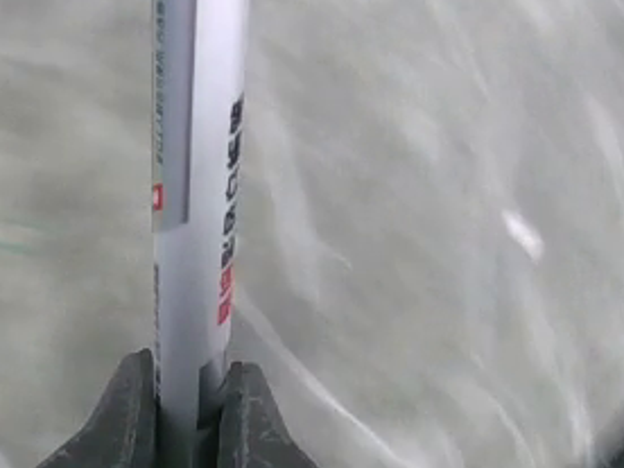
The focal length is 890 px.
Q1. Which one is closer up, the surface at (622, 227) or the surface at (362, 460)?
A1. surface at (362, 460)

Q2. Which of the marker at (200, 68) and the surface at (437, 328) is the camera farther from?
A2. surface at (437, 328)

